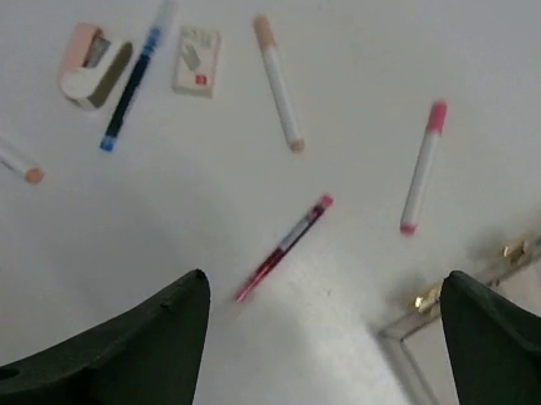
Is the blue pen located at (161, 27) less or more of a hazard to an arm working on the right side of the view than to one on the left?

Less

If this image were mirrored top-to-bottom, would the red pen located at (326, 200) then be to the right or left of the blue pen located at (161, 27)?

Right

Cropping in from just one edge, from which edge, top or bottom, would the white pen located at (264, 33) survive longer than the red pen located at (326, 200)?

Bottom

With y measured upward from the image's bottom edge, is the y of the blue pen located at (161, 27) greater than the y of the red pen located at (326, 200)?

Yes

